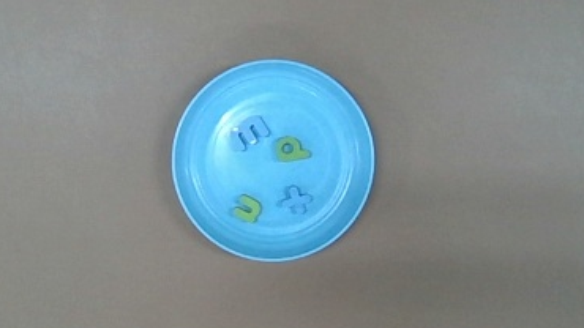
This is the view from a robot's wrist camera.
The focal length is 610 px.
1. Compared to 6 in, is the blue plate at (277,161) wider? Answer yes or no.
Yes.
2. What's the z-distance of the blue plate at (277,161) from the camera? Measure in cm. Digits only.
62.5
